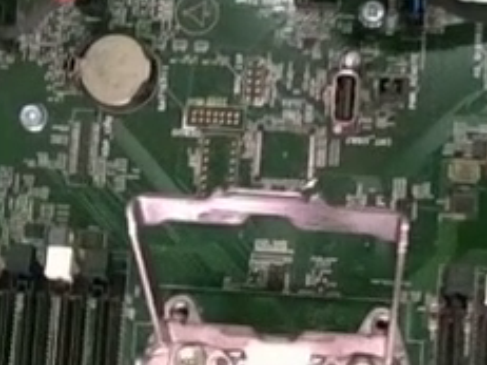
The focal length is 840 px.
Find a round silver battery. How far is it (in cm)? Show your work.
Pixel: (119, 66)
Edge pixels: (89, 43), (147, 101)
Apparent span = sqrt((147 - 89)^2 + (101 - 43)^2) = 82 px
Actual span: about 2.3 cm
Depth = focal length * actual span / apparent span = 840 * 2.3 / 82 = 23.6 cm
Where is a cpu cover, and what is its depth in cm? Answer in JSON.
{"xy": [270, 277], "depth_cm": 23.4}
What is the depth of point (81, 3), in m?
0.23
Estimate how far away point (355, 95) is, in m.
0.23
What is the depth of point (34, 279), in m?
0.23
